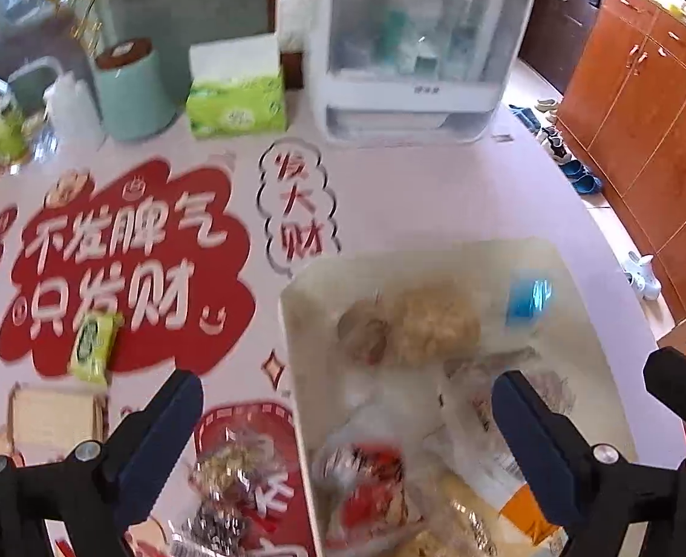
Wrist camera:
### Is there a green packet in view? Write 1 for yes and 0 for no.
1

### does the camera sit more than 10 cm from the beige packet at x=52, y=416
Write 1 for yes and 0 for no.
1

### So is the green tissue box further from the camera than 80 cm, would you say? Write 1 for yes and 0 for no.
0

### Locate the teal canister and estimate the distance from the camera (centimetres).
x=134, y=92, 39.4 cm

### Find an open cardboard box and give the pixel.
There isn't an open cardboard box in this view.

